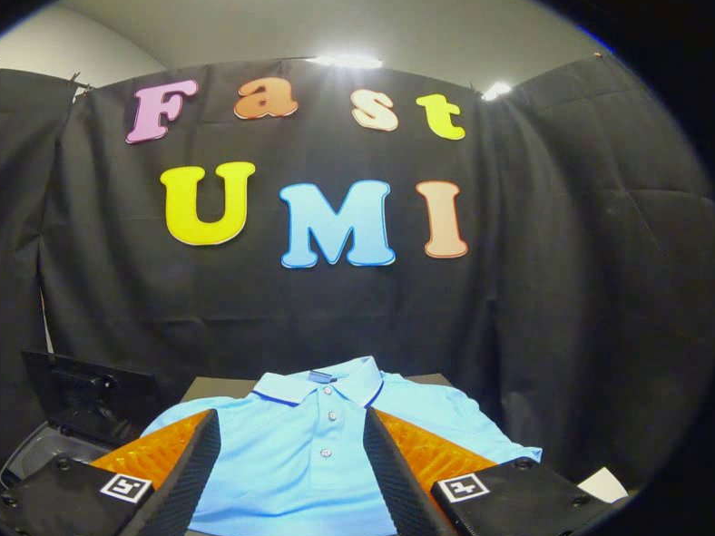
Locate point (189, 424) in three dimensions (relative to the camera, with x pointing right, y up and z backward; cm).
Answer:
(-7.6, -8.4, -10.3)

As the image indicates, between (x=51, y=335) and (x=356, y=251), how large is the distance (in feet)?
3.660

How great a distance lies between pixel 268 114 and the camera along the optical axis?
892 millimetres

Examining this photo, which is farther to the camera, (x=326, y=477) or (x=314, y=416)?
(x=314, y=416)

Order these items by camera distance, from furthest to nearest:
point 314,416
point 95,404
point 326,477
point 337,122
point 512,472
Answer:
point 337,122, point 95,404, point 314,416, point 326,477, point 512,472

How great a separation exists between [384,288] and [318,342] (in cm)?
28.3

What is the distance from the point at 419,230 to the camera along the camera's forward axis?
937 millimetres

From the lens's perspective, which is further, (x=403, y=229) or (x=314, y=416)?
(x=403, y=229)

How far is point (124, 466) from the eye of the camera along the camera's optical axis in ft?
0.181

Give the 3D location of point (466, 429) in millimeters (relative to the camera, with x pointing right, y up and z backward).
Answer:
(129, -192, -262)

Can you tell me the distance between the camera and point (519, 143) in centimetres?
85.6

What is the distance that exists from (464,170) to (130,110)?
4.200 ft

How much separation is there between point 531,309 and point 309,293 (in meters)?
0.693

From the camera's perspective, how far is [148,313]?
0.786 metres

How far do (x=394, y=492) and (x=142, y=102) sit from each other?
1.363m

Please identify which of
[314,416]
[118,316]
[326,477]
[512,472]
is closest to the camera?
[512,472]

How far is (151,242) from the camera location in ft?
2.625

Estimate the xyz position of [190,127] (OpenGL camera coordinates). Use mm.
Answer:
(-556, 607, -829)

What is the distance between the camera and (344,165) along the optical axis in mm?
922

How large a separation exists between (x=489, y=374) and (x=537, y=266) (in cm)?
43.8

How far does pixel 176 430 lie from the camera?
9.5cm

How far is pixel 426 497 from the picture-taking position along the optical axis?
0.061m

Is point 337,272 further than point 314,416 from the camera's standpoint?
Yes
